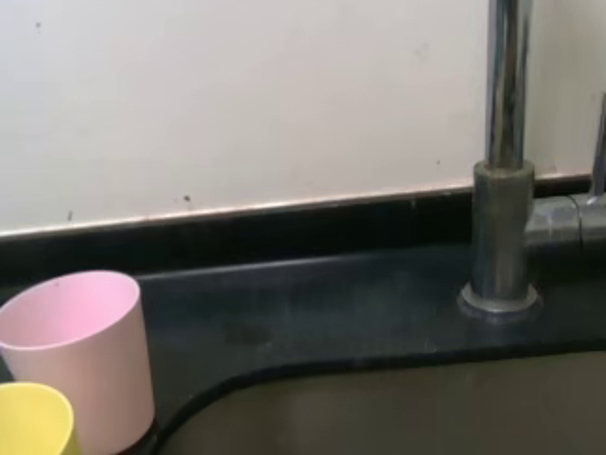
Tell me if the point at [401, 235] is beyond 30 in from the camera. No.
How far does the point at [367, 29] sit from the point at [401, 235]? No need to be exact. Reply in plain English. The actual distance between the point at [401, 235] and the point at [367, 29] is close to 6 in.
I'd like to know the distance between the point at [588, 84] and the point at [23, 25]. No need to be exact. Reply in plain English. The straight-line distance between the point at [588, 84] and the point at [23, 25] is 16 in.
